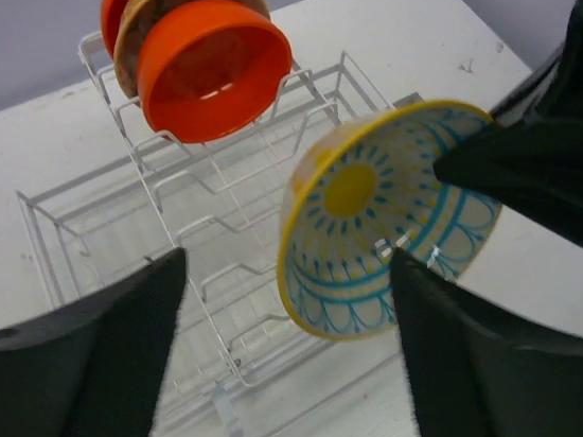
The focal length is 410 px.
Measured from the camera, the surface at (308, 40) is 0.672m away.
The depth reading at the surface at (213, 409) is 0.463m.
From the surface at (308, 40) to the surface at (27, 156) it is 0.456m.
